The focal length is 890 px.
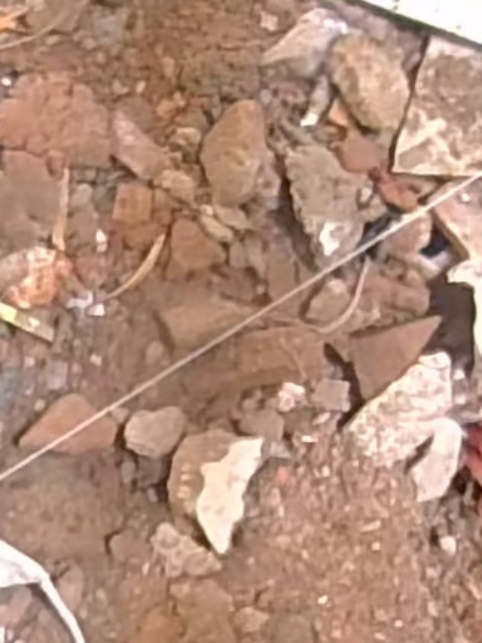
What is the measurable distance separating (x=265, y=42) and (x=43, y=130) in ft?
0.45

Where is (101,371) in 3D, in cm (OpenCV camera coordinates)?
(-7.8, 2.8, 49.7)

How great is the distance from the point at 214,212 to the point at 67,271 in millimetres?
89

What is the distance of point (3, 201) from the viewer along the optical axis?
1.512ft

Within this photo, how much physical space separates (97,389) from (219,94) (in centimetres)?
18.0

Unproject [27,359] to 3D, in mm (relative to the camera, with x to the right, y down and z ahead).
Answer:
(-117, 21, 485)

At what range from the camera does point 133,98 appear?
1.641 ft

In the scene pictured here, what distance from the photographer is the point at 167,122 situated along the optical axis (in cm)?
50.4

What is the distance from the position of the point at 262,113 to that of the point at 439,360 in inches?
6.73

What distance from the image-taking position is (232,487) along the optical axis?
492 millimetres

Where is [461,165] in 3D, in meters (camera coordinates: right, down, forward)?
(0.125, -0.089, 0.513)

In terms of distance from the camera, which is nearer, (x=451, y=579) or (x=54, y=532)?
(x=54, y=532)

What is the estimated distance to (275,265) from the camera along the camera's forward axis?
50.8cm

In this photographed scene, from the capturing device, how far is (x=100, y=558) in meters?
0.49

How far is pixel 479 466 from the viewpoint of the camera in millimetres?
545

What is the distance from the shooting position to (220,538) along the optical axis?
1.611 ft

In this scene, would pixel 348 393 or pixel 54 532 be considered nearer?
pixel 54 532

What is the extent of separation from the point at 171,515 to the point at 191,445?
0.04 m

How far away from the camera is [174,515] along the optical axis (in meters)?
0.49

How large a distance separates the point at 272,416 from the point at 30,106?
0.22m
